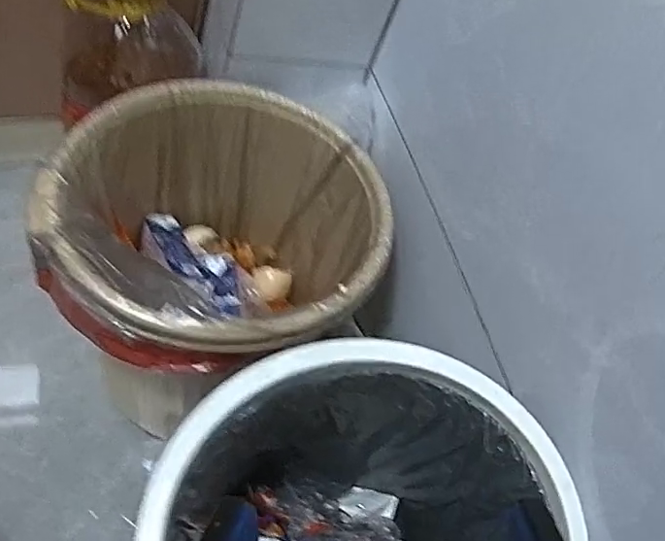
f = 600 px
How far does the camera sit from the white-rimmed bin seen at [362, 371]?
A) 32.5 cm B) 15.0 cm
A
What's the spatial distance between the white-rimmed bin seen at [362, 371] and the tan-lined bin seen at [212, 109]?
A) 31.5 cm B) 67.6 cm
A
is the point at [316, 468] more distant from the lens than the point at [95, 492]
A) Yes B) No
B
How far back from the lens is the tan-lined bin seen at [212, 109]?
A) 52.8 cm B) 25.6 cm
A
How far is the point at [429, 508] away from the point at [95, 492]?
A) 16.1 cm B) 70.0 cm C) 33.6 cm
C
